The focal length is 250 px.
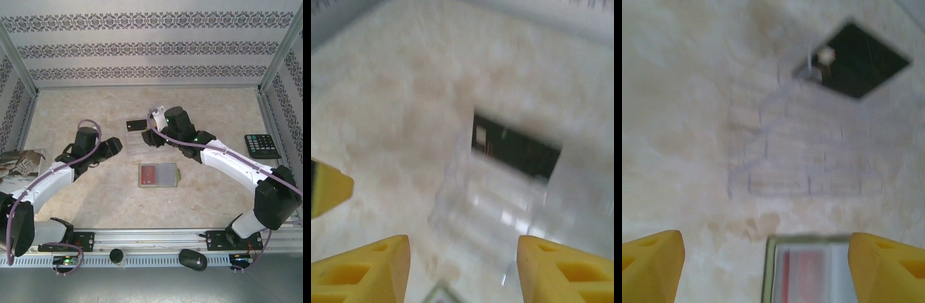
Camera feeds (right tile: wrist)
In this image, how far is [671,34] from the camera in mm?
198

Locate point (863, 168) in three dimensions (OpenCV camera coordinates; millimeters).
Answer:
(123, 24, 347)

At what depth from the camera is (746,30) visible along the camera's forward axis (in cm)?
24.7

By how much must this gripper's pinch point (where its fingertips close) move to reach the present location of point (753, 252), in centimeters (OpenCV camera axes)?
(-1.5, 5.6, 13.0)

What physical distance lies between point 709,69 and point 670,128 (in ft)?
0.214

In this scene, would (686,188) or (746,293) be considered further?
(746,293)

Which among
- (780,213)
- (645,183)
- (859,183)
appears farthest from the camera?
(859,183)

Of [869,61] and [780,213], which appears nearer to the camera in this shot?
[869,61]

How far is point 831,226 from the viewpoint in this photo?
29.4 centimetres

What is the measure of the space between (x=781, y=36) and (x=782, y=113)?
0.292 feet

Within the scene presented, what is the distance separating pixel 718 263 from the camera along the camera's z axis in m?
0.201

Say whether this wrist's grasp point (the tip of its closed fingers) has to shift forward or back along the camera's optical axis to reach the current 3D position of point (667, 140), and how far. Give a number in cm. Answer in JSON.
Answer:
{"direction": "forward", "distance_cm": 9.4}

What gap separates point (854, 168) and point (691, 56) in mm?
242

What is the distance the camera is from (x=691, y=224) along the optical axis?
7.52 inches

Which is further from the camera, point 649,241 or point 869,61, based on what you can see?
point 869,61

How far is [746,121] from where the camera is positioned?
0.769 ft

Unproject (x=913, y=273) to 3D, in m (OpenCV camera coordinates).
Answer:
(0.040, 0.035, 0.071)

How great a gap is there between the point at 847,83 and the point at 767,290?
195 mm

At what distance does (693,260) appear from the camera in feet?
0.618

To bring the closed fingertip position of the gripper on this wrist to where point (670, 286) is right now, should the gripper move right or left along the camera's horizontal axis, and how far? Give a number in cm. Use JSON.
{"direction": "left", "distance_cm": 3.2}

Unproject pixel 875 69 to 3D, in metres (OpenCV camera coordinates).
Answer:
(0.077, -0.062, 0.189)

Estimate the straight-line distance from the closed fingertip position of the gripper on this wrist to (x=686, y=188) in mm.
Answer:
118

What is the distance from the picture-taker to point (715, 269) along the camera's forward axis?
199mm

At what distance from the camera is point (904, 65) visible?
0.195 meters

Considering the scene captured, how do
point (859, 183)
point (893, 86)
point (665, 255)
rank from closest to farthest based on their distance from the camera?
point (665, 255) → point (859, 183) → point (893, 86)

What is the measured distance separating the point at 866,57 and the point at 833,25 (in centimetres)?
20.0

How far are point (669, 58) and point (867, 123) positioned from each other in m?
0.283
